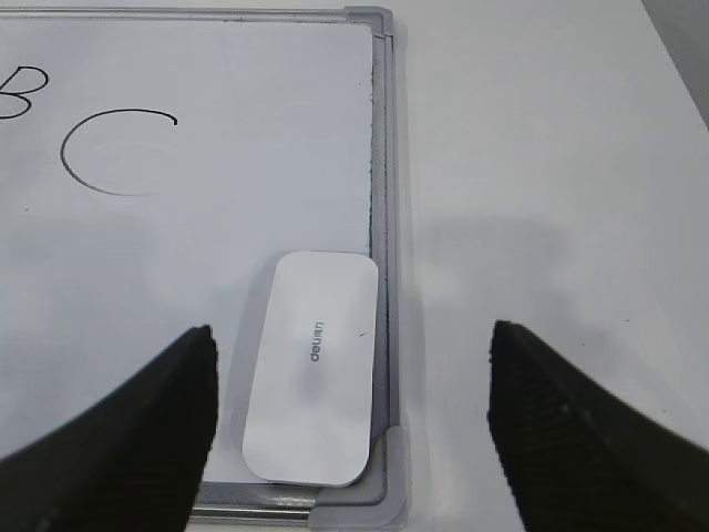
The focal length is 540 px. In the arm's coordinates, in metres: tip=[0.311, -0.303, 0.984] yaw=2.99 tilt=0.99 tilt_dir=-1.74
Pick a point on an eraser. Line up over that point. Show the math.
Eraser: at (311, 367)
Spot straight below the gripper: (337, 481)
Error right in the picture ≈ -0.014 m
Error up in the picture ≈ 0.053 m
Picture right, in the arm's axes = (cos(yaw), sin(yaw)) = (cos(2.99), sin(2.99)) = (-0.989, 0.151)
Picture up, in the arm's axes = (-sin(yaw), cos(yaw)) = (-0.151, -0.989)
Move = error right * picture right + error up * picture up = -0.014 * (-0.989, 0.151) + 0.053 * (-0.151, -0.989) = (0.006, -0.055) m
New position = tip + move = (0.311, -0.303) + (0.006, -0.055) = (0.317, -0.358) m
Distance to move = sqrt(0.006^2 + (-0.055)^2) = 0.055 m
Lined up to begin with (within 0.02 m)? 0.055 >= 0.02, so no
